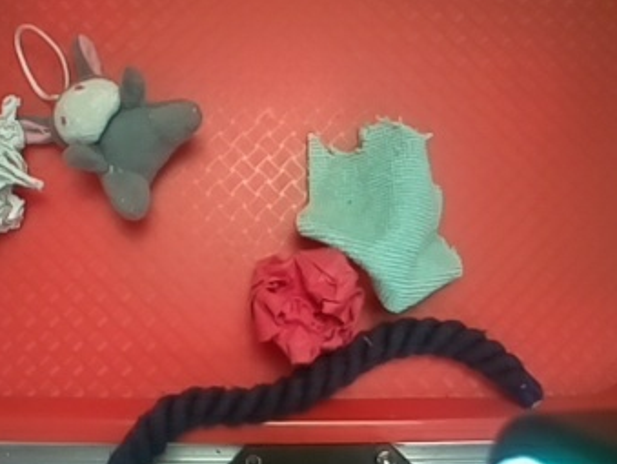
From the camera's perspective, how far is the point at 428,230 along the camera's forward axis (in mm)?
264

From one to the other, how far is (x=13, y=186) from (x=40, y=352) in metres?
0.077

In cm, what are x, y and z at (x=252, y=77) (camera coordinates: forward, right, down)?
(29.5, -2.7, -7.5)

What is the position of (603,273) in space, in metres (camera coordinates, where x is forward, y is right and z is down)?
(0.295, 0.144, 0.020)

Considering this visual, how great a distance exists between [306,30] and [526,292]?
0.542ft

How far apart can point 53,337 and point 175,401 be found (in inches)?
2.63

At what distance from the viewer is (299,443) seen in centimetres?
26.3

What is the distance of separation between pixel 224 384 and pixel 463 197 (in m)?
0.144

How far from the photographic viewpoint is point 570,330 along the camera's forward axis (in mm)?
290

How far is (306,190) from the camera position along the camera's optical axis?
0.946 ft

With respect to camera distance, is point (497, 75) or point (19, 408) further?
point (497, 75)

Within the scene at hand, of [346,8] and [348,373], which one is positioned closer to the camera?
[348,373]

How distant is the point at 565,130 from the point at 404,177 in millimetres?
97

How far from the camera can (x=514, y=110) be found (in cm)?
30.4

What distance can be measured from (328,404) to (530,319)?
105 mm

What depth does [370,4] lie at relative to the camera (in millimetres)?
306

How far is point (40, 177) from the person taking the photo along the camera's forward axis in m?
0.280

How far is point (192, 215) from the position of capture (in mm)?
282

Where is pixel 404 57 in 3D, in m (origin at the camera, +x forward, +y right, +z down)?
(0.303, 0.047, -0.085)

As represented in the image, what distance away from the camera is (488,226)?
294 mm
